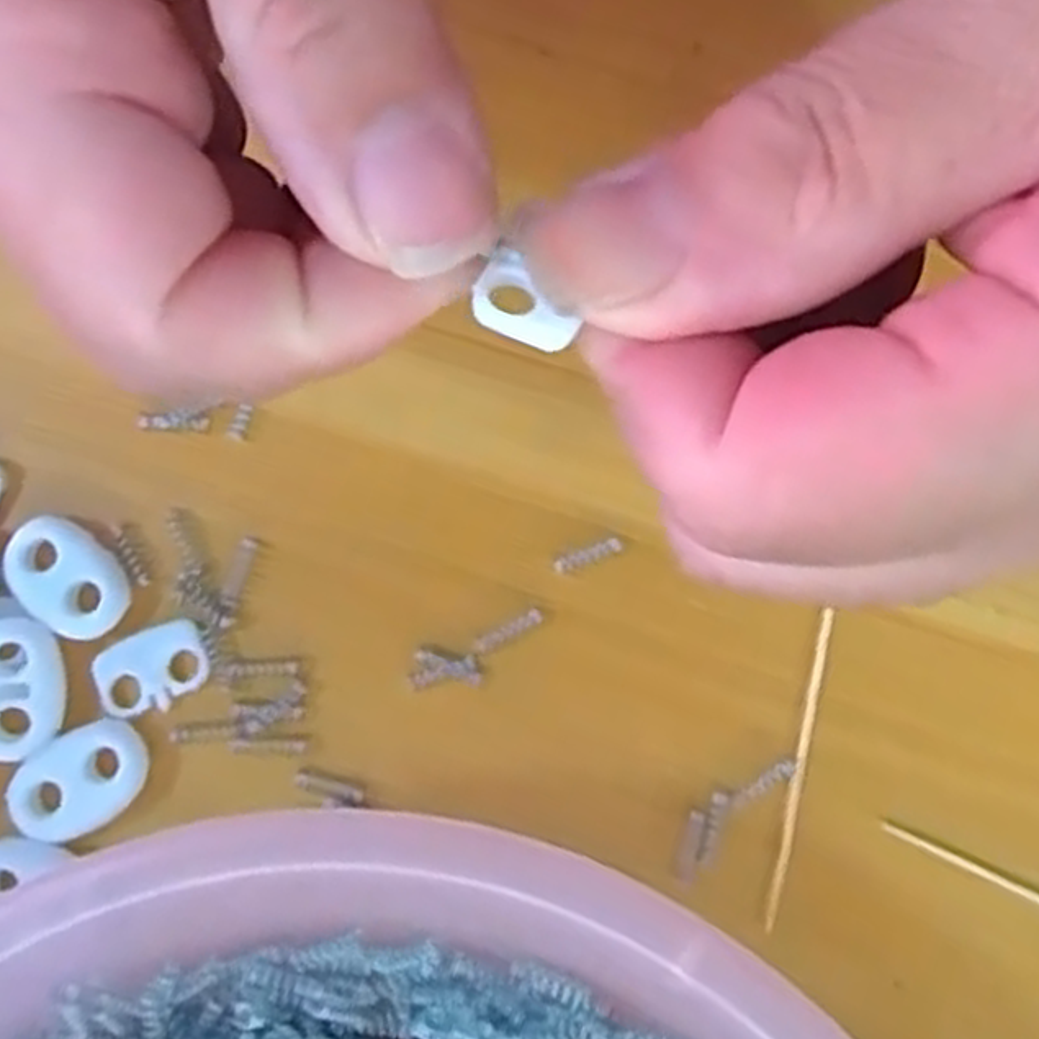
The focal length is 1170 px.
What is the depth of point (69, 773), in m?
0.184
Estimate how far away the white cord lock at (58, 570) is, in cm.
19.2
